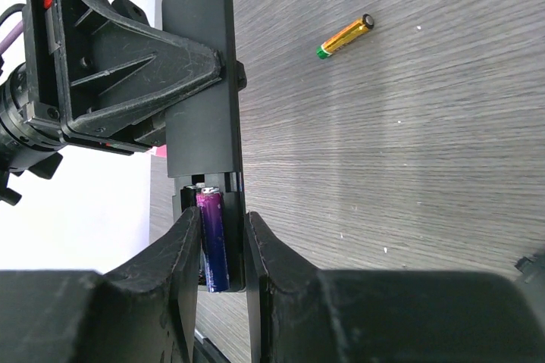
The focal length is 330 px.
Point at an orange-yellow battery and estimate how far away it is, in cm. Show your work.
Position in the image: (361, 26)
Edges: (318, 56), (372, 18)
Span in pixels = √((372 − 318)² + (56 − 18)²) = 66 px
True span ≈ 4.2 cm
Depth = focal length × true span / span in pixels = 330 × 4.2 / 66 = 21.0 cm
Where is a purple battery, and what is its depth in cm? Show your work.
Position in the image: (208, 198)
Edges: (208, 187), (217, 292)
Span in pixels = √((217 − 208)² + (292 − 187)²) = 105 px
True span ≈ 4.4 cm
Depth = focal length × true span / span in pixels = 330 × 4.4 / 105 = 13.8 cm
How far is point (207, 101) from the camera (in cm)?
14.8
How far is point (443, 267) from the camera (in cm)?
17.1
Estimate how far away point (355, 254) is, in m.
0.221
